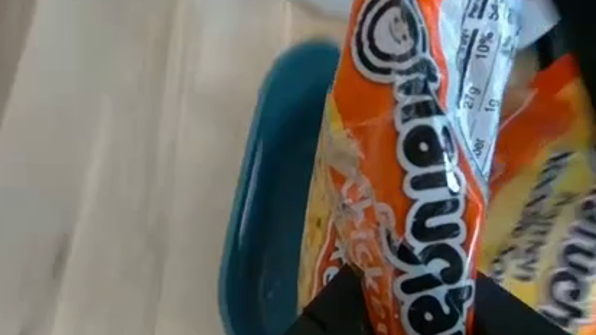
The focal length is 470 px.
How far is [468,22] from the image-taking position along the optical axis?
0.255ft

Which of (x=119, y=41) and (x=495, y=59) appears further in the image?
(x=119, y=41)

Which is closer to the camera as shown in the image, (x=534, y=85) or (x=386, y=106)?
(x=386, y=106)

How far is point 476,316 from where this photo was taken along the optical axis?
0.069m

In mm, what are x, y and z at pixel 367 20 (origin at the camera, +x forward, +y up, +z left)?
(75, 23, -11)

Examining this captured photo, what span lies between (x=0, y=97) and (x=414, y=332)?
0.264 metres

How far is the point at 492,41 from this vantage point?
8.1 cm

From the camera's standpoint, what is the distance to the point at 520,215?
175 mm

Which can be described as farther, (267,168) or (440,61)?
(267,168)

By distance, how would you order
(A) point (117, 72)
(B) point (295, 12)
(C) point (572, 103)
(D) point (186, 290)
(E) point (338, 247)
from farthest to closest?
(B) point (295, 12) > (A) point (117, 72) > (D) point (186, 290) > (C) point (572, 103) > (E) point (338, 247)

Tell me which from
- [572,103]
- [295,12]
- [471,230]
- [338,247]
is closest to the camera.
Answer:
[471,230]

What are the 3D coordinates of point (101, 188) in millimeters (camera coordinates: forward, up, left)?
(254, -11, 99)

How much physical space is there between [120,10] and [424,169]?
0.268m

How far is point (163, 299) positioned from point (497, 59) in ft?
0.674

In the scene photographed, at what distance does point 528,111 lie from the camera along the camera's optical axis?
211 millimetres

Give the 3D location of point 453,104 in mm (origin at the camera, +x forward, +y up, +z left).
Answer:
(75, 10, -26)

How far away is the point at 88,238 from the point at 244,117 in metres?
0.103

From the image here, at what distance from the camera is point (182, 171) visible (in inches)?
10.35

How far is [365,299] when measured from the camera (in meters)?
0.076

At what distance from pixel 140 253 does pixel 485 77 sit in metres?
0.207

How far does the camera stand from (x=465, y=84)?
79mm

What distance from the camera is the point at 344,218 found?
0.271 ft

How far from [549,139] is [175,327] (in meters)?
0.197
